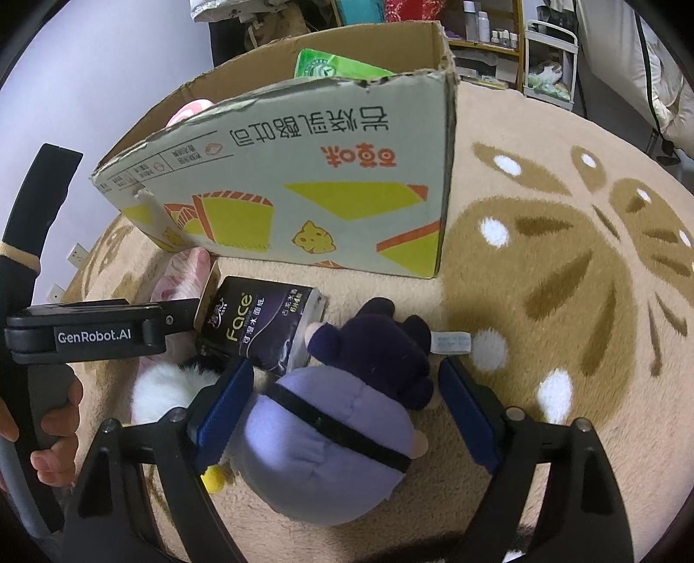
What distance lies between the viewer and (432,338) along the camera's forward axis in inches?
4.89

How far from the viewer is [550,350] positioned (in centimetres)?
10.7

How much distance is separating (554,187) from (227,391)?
0.25 meters

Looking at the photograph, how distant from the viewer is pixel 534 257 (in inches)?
5.27

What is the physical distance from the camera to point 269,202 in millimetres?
114

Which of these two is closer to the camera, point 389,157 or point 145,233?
point 389,157

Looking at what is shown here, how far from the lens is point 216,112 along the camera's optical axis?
6.9 centimetres

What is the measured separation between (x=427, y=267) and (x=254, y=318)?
0.09 m

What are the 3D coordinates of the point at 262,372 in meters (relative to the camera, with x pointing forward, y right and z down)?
(0.135, -0.046, 0.046)

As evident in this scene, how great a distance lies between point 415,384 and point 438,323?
40mm

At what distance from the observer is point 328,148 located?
0.08 m

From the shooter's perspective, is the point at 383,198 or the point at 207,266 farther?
the point at 207,266

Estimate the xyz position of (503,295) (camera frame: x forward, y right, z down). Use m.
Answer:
(0.128, 0.086, 0.005)

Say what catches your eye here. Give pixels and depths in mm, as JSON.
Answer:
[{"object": "beige patterned carpet", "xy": [563, 282], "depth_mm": 121}, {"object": "white plush", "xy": [163, 389], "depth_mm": 91}, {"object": "black tissue pack", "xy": [259, 325], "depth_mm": 127}, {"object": "green pack", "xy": [333, 67], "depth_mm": 93}, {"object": "purple plush toy", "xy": [345, 422], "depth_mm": 79}, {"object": "box", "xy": [302, 182], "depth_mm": 99}]

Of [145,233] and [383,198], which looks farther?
[145,233]

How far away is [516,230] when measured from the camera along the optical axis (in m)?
0.15

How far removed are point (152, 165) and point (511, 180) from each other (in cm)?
23.9

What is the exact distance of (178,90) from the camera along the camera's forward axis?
172 mm
